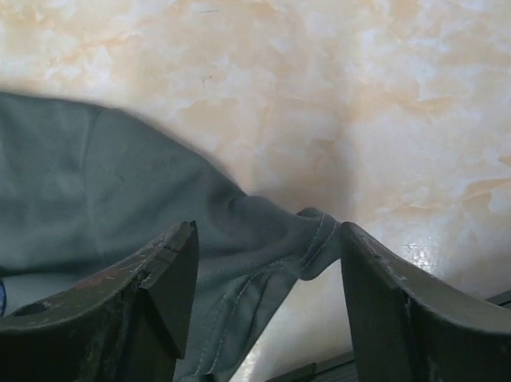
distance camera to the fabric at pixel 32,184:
0.226 m.
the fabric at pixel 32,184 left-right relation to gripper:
Left.
